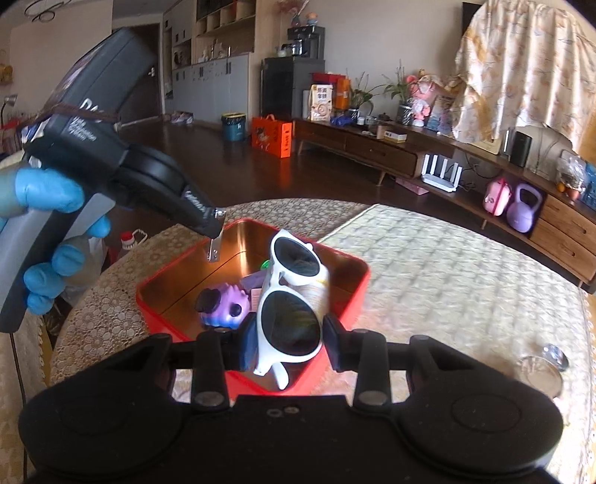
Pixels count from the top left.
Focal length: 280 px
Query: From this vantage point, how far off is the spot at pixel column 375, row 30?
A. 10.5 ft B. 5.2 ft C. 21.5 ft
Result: B. 5.2 ft
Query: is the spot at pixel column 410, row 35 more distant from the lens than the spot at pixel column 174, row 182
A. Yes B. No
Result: A. Yes
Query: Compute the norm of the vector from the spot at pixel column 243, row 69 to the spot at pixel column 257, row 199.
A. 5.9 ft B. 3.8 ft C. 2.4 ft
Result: A. 5.9 ft
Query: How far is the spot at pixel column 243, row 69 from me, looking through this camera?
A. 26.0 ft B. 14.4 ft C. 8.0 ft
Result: C. 8.0 ft
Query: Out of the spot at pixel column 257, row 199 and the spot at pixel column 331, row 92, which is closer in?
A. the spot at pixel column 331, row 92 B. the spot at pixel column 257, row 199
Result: B. the spot at pixel column 257, row 199
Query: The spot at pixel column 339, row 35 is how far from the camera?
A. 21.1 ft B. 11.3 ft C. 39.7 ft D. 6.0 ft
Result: D. 6.0 ft
